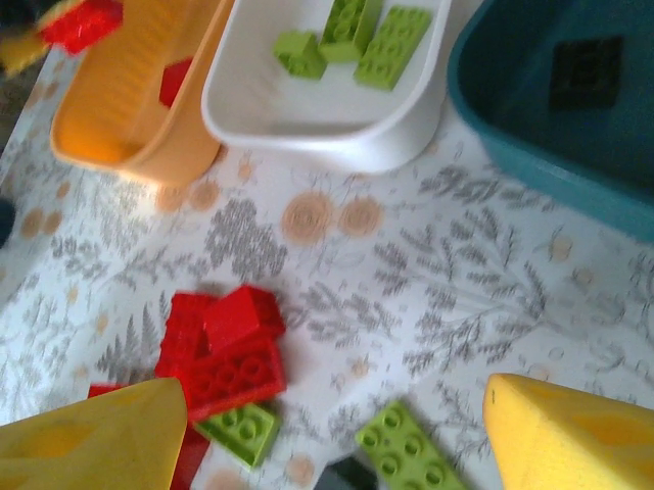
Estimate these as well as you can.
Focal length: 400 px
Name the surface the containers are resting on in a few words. A white, plant-patterned tabletop covering
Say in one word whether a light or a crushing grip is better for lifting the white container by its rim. Light
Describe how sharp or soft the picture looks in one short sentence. The picture is somewhat soft and grainy, with blur in places.
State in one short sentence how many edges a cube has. A cube has twelve edges.
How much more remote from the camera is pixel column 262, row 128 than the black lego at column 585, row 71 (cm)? approximately 11 centimetres
